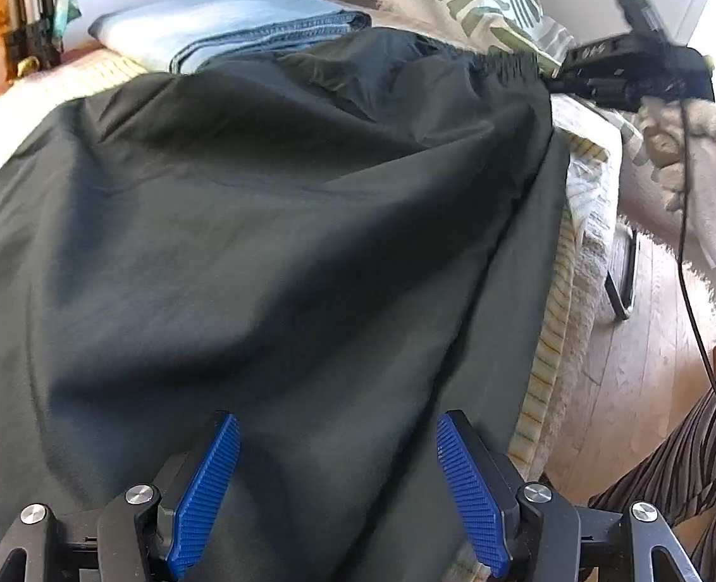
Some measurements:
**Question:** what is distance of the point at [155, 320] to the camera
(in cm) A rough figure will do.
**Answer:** Approximately 11 centimeters.

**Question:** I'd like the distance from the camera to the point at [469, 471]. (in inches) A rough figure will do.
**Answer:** 3 inches from the camera.

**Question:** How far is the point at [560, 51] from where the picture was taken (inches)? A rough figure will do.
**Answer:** Somewhere near 30 inches.

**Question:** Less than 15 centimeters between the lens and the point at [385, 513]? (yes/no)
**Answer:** Yes

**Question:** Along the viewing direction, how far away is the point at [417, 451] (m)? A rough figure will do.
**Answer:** That's 0.12 meters.

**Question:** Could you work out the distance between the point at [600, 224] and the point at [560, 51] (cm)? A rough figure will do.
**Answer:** Around 84 centimeters.

